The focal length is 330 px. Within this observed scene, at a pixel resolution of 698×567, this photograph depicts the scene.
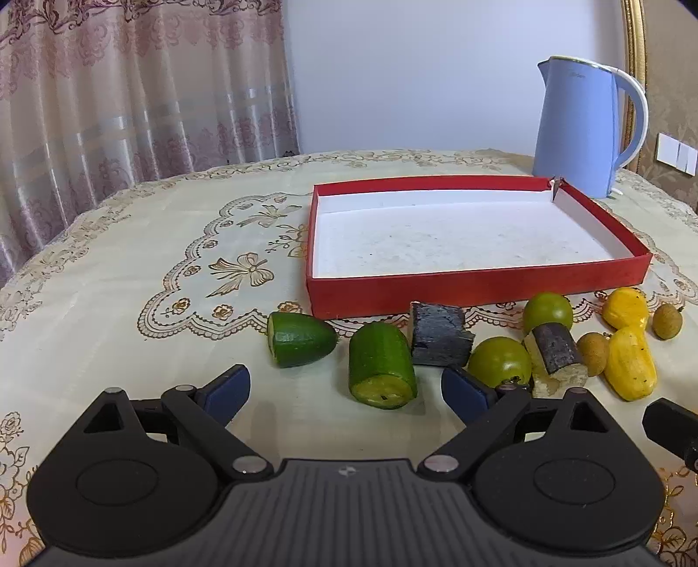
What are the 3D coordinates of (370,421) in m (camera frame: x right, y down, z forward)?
(0.012, 0.066, 0.157)

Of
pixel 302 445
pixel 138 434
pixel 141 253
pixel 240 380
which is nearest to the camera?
pixel 138 434

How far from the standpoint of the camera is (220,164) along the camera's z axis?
3.243ft

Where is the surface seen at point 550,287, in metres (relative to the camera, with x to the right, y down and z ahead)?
(0.155, -0.002, 0.213)

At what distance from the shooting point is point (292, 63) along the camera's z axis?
1.08 metres

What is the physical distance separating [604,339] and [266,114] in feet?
4.38

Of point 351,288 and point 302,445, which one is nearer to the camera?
point 302,445

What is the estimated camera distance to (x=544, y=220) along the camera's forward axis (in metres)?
0.32

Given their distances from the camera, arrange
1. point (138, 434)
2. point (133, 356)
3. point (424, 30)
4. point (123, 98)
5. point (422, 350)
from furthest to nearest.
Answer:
1. point (424, 30)
2. point (123, 98)
3. point (133, 356)
4. point (422, 350)
5. point (138, 434)

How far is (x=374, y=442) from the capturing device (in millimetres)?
146

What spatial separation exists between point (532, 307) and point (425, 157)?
1.499 feet

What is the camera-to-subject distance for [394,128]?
3.679 ft

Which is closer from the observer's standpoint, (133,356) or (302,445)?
(302,445)

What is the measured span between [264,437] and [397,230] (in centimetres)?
22.9

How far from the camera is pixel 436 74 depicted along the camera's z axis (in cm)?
94.0

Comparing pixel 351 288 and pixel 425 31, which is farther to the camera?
pixel 425 31

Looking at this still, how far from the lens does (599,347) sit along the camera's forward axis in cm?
14.9

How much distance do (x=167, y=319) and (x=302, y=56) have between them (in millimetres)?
1259

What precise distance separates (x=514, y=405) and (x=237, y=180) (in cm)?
53.9

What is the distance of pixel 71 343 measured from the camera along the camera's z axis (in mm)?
210

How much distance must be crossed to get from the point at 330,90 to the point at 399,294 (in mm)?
1199

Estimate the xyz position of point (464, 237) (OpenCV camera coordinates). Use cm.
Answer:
(11.4, -5.1, 30.0)

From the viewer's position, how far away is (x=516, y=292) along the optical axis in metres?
0.21
